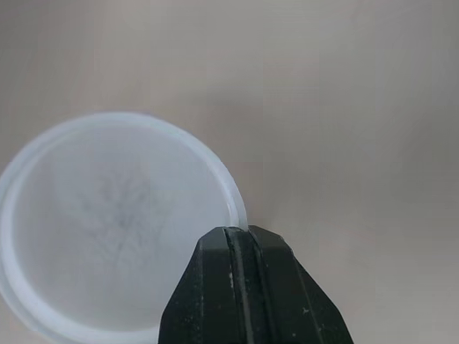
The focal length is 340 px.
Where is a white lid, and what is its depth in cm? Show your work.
Location: (102, 208)
Endpoints: (30, 326), (178, 129)
Span in pixels = sqrt((178 - 30)^2 + (326 - 129)^2) = 246 px
Real span ≈ 7.1 cm
Distance = focal length * real span / span in pixels = 340 * 7.1 / 246 = 9.8 cm
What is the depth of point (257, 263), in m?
0.07
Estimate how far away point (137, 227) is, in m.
0.11
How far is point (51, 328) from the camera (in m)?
0.10
